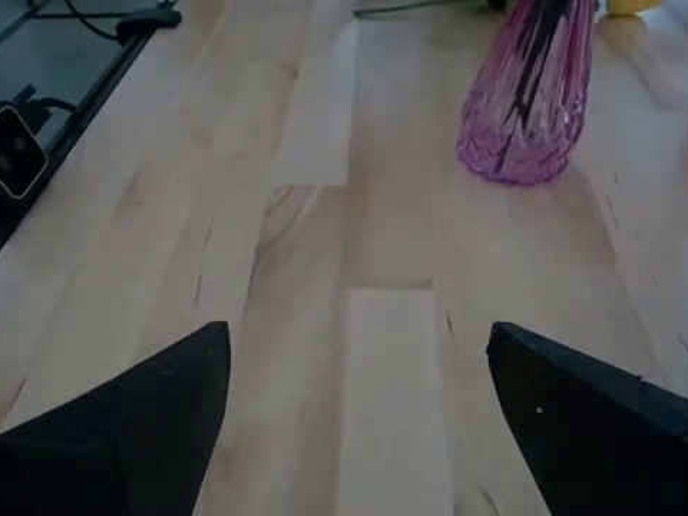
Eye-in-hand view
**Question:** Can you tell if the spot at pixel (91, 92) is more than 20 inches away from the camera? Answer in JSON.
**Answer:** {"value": false}

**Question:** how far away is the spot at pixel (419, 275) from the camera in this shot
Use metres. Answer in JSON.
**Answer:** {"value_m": 0.234}

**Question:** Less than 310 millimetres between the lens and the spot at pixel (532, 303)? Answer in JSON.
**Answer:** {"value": true}

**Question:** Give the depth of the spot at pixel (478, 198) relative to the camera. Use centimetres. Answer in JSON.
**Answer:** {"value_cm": 27.1}

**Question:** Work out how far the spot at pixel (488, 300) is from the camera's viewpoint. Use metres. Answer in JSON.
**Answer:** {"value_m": 0.224}

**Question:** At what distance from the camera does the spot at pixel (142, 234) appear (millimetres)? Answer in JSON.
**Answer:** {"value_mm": 257}

